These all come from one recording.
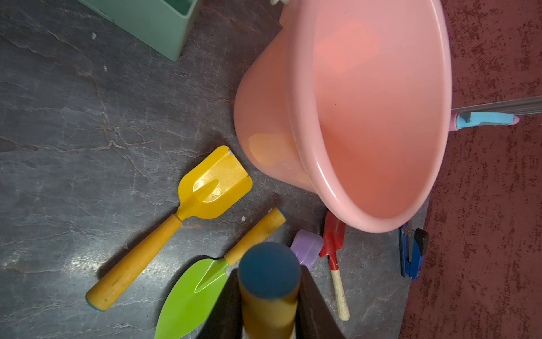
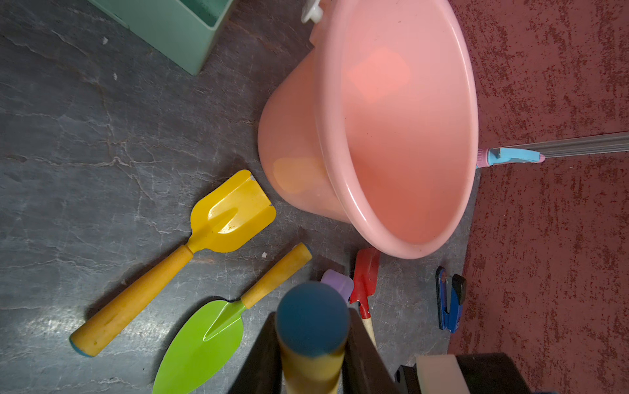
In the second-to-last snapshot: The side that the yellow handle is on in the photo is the left.
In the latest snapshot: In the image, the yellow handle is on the left.
